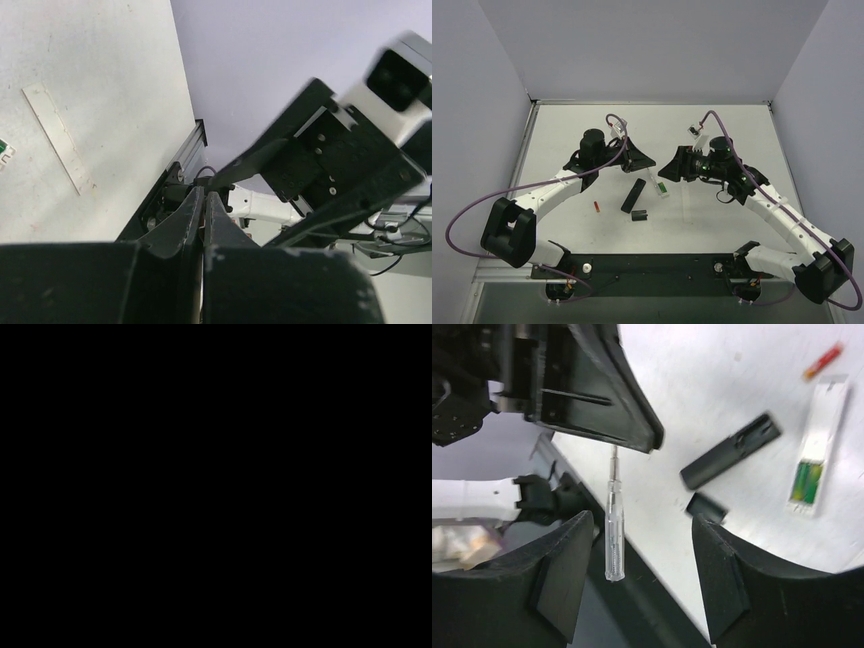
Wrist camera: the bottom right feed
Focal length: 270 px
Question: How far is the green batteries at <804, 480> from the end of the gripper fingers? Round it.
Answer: About 22 cm

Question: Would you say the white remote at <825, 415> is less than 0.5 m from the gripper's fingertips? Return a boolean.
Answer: True

